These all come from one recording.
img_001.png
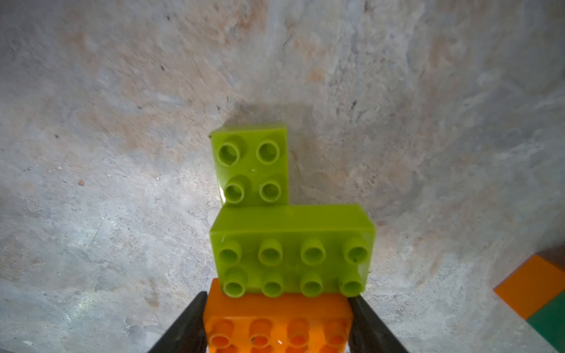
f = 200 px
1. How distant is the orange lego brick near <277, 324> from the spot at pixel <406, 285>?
10.6 cm.
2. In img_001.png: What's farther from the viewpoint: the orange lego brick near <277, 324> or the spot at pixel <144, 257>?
The spot at pixel <144, 257>.
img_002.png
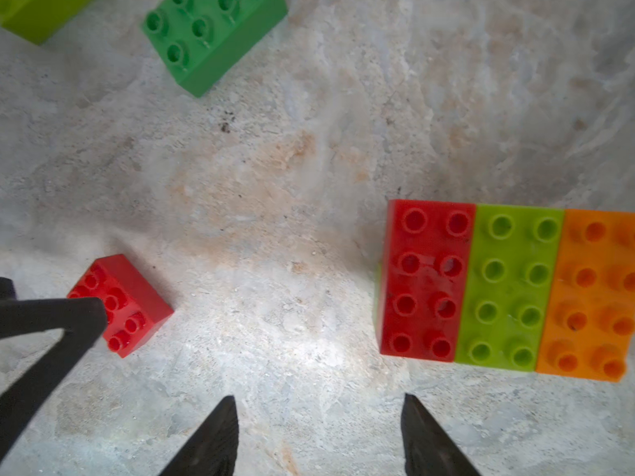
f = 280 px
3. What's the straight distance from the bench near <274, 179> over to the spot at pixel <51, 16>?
14.9 cm.
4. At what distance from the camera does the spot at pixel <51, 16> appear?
15.8 cm.
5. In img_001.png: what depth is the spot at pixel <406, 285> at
13.5 cm.
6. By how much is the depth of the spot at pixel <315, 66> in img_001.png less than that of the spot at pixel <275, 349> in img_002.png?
8.0 cm.
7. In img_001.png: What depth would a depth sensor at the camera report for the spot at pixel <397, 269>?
13.0 cm.
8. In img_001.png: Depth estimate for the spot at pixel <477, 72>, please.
8.8 cm.
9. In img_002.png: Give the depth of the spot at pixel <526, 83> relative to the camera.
14.1 cm.
